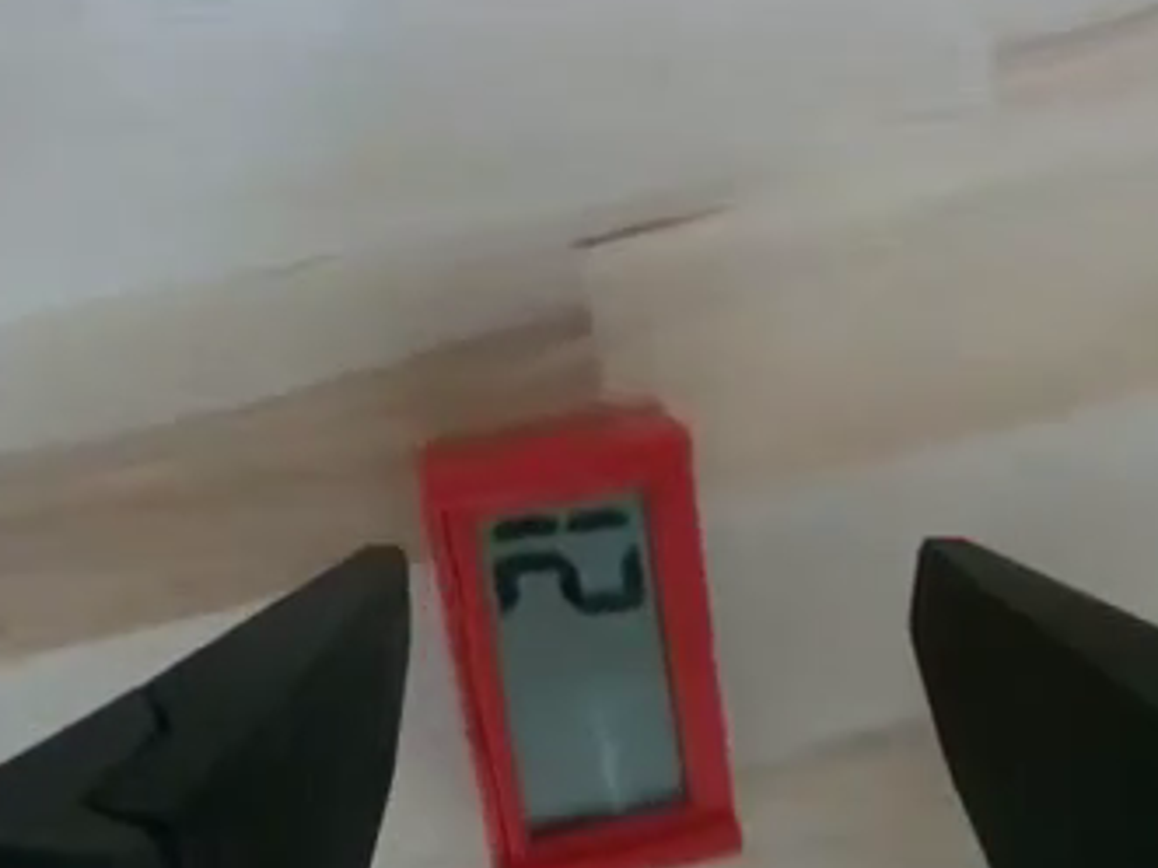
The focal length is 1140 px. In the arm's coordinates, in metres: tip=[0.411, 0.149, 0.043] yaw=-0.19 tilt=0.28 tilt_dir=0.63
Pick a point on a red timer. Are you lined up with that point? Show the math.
Red timer: pixel (561, 509)
Where the gripper would land: (606, 507)
Error right in the image ≈ -0.006 m
Error up in the image ≈ 0.000 m
Image right, in the arm's axes = (cos(yaw), sin(yaw)) = (cos(-0.19), sin(-0.19)) = (0.982, -0.189)
Image up, in the arm's axes = (-sin(yaw), cos(yaw)) = (0.189, 0.982)
Move = error right * image right + error up * image up = -0.006 * (0.982, -0.189) + 0.000 * (0.189, 0.982) = (-0.006, 0.001) m
New position = tip + move = (0.411, 0.149) + (-0.006, 0.001) = (0.405, 0.150) m
Length of the move = sqrt((-0.006)^2 + 0.001^2) = 0.006 m
Lined up (within 0.02 m)? 0.006 < 0.02, so yes
